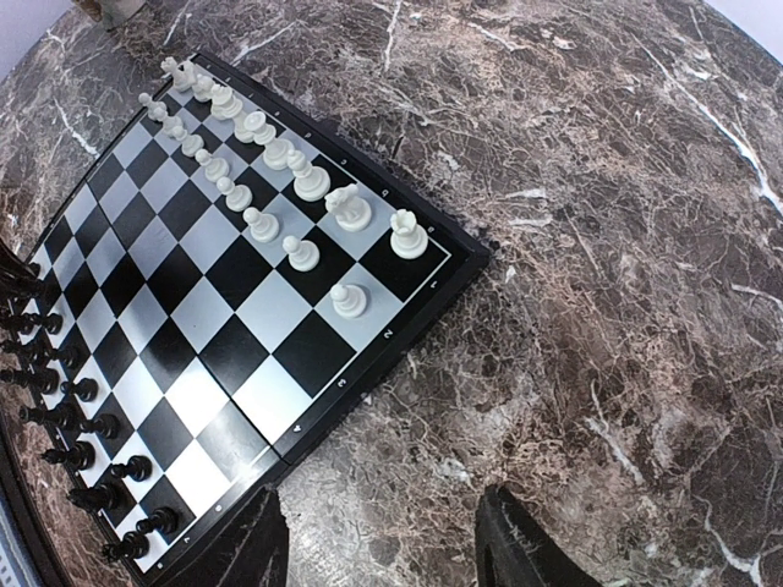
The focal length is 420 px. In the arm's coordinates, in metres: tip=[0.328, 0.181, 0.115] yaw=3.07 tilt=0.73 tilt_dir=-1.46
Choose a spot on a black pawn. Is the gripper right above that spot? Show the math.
Black pawn: pixel (137, 470)
Going straight down, the gripper lands at: (419, 457)
Error right in the picture ≈ -0.157 m
Error up in the picture ≈ -0.017 m
Picture right, in the arm's axes = (cos(yaw), sin(yaw)) = (cos(3.07), sin(3.07)) = (-0.997, 0.072)
Picture up, in the arm's axes = (-sin(yaw), cos(yaw)) = (-0.072, -0.997)
Move = error right · picture right + error up · picture up = -0.157 · (-0.997, 0.072) + (-0.017) · (-0.072, -0.997) = (0.158, 0.006) m
Goal = tip + move = (0.328, 0.181) + (0.158, 0.006) = (0.486, 0.187) m
Length of the move = √(0.158² + 0.006²) = 0.158 m
Lined up (within 0.02 m)? 0.158 ≥ 0.02, so no
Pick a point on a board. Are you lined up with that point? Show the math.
Board: pixel (218, 351)
Going straight down, the gripper lands at: (419, 457)
Error right in the picture ≈ -0.103 m
Error up in the picture ≈ 0.053 m
Picture right, in the arm's axes = (cos(yaw), sin(yaw)) = (cos(3.07), sin(3.07)) = (-0.997, 0.072)
Picture up, in the arm's axes = (-sin(yaw), cos(yaw)) = (-0.072, -0.997)
Move = error right · picture right + error up · picture up = -0.103 · (-0.997, 0.072) + 0.053 · (-0.072, -0.997) = (0.099, -0.060) m
Goal = tip + move = (0.328, 0.181) + (0.099, -0.060) = (0.427, 0.121) m
Length of the move = √(0.099² + (-0.060)²) = 0.116 m
Lined up (within 0.02 m)? 0.116 ≥ 0.02, so no
